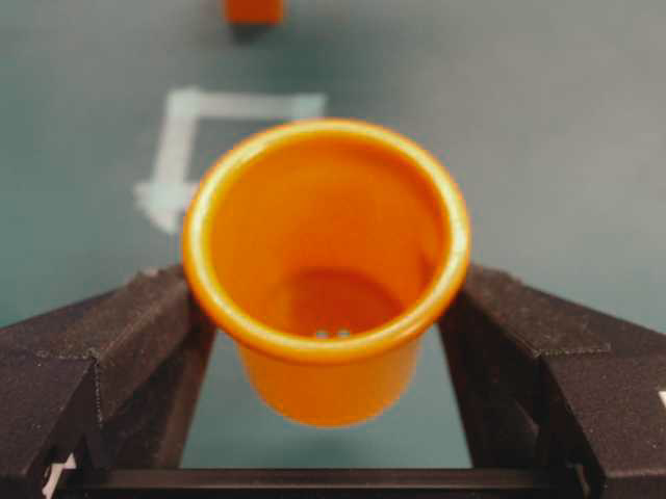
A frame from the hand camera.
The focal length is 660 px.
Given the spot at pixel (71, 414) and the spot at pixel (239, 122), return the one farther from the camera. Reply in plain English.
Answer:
Checking the spot at pixel (71, 414) against the spot at pixel (239, 122), the farther from the camera turns out to be the spot at pixel (239, 122).
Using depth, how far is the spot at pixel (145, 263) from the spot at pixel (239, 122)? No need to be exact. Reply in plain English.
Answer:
The vector from the spot at pixel (145, 263) to the spot at pixel (239, 122) has a length of 8 cm.
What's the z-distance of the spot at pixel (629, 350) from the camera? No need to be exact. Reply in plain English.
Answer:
From where the picture was taken, the spot at pixel (629, 350) is about 9 cm away.
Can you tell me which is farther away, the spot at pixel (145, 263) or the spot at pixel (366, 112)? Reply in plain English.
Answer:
As for the spot at pixel (145, 263) and the spot at pixel (366, 112), the farther away is the spot at pixel (366, 112).
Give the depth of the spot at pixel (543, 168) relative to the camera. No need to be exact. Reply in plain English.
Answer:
The camera depth at the spot at pixel (543, 168) is 27 cm.
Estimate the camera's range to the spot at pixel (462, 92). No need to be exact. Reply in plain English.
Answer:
Looking through the camera, the spot at pixel (462, 92) is about 29 cm away.
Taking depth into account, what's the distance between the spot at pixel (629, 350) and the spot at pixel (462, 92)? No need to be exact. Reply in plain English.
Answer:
The distance from the spot at pixel (629, 350) to the spot at pixel (462, 92) is 22 cm.
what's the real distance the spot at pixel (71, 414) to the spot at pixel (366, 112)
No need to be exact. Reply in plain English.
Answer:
distance from the spot at pixel (71, 414) to the spot at pixel (366, 112) is roughly 22 cm
